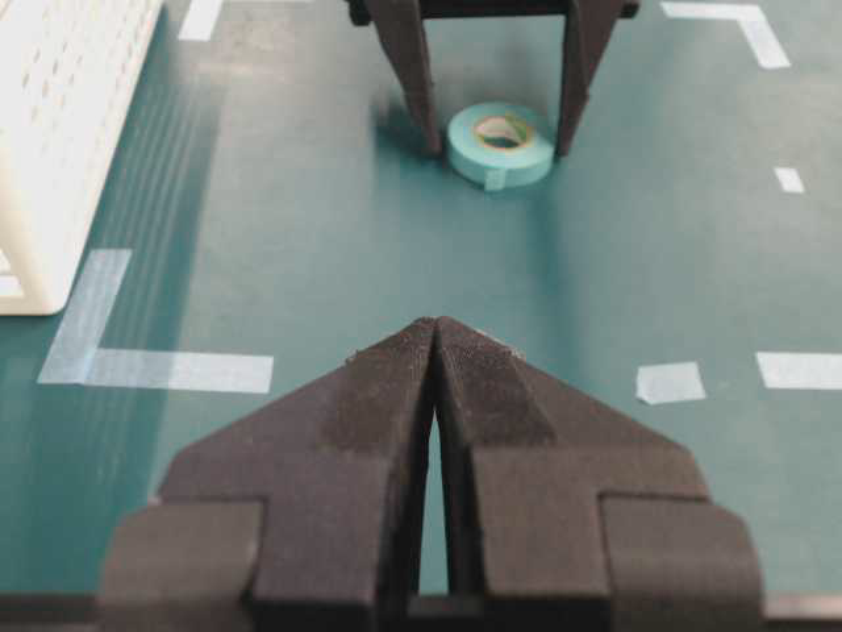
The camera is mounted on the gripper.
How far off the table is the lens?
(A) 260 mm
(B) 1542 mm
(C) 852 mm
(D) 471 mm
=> (A)
